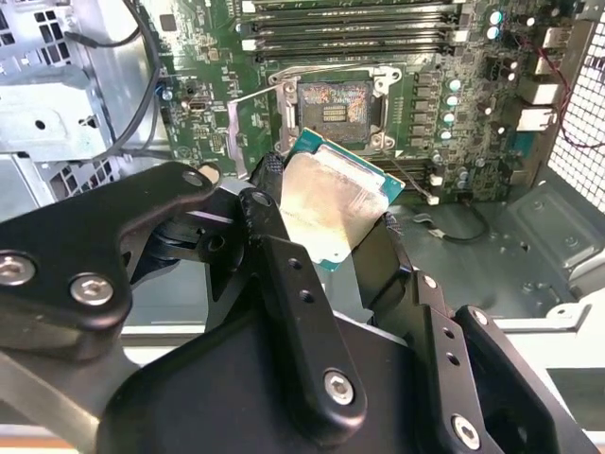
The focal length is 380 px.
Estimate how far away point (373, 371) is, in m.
0.08
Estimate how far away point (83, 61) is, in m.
0.30
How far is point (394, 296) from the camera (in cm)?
12.0
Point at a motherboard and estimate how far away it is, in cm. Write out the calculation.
Pixel: (436, 89)
Endpoints: (161, 102), (554, 102)
Size in the image = 554 − 161 = 393 px
Actual size ≈ 30.1 cm
Distance = focal length × actual size / size in the image = 380 × 30.1 / 393 = 29.1 cm
